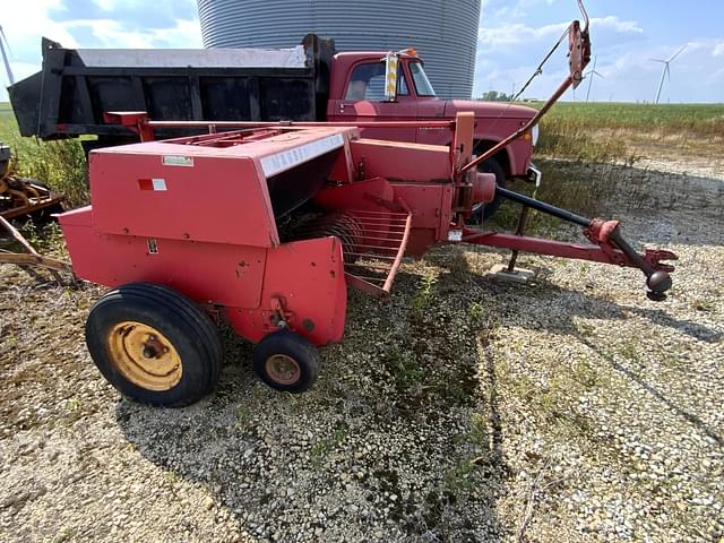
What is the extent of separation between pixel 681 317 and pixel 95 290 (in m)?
4.98

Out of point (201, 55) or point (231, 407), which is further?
point (201, 55)

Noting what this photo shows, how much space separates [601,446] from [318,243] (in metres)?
1.85

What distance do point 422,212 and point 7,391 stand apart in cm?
292

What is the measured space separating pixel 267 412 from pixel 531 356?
184 centimetres

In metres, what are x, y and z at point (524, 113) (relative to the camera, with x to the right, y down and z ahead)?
(2.15, -2.09, 5.79)

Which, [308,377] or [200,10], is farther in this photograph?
[200,10]

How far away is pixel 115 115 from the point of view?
3203 millimetres

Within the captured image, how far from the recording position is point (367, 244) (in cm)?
295

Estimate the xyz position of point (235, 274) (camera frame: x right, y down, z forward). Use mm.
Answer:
(-654, 15, 2268)

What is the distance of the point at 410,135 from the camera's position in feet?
17.7

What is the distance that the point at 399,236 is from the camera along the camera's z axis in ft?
9.86

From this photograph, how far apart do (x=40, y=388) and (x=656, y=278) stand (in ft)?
13.6

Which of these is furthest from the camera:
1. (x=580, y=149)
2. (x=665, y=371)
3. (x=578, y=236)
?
(x=580, y=149)

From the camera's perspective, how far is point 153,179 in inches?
81.5

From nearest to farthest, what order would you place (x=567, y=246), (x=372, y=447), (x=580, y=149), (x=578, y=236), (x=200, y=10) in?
(x=372, y=447) → (x=567, y=246) → (x=578, y=236) → (x=580, y=149) → (x=200, y=10)

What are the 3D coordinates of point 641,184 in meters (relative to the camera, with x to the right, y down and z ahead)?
(5.39, -1.67, 8.41)

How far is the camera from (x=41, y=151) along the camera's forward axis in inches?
283

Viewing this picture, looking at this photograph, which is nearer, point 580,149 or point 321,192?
point 321,192

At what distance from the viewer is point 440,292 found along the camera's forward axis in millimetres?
3998

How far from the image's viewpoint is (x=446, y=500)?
6.63ft

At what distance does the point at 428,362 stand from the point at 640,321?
1.94 meters

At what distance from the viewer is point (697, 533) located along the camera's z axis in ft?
6.24
